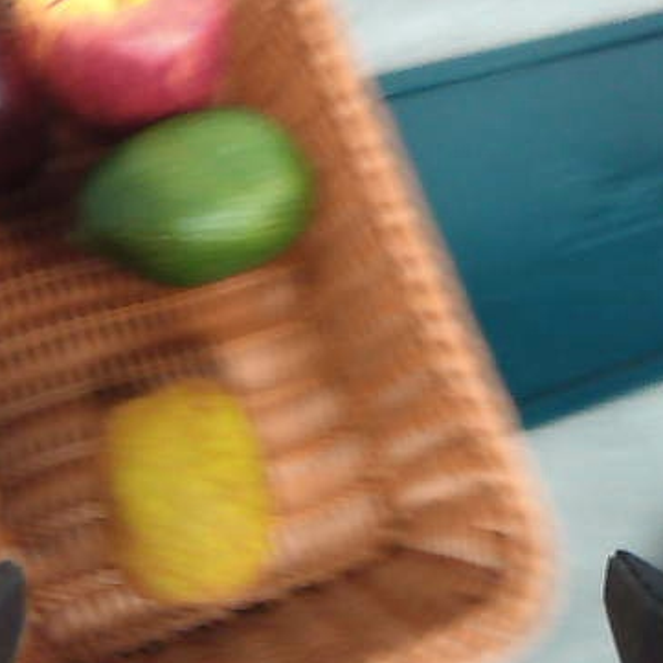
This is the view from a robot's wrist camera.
Camera distance of the golden-brown fruit? [cm] Leave out the unit.
=> 24.7
whats closer to the camera the plate or the green fruit
=> green fruit
Please report the distance between the lens and the red apple. [cm] Leave out the unit.
=> 26.3
What's the minimum gripper opening that fits around the green fruit? [cm] Leave out the unit.
=> 5.6
Teleop here, how wide is the golden-brown fruit so I can set the jaws? [cm] Leave out the unit.
=> 4.7
What's the physical length of the golden-brown fruit? [cm] Leave out the unit.
=> 6.7
Whats the length of the green fruit
[cm] Leave out the unit.
=> 8.0
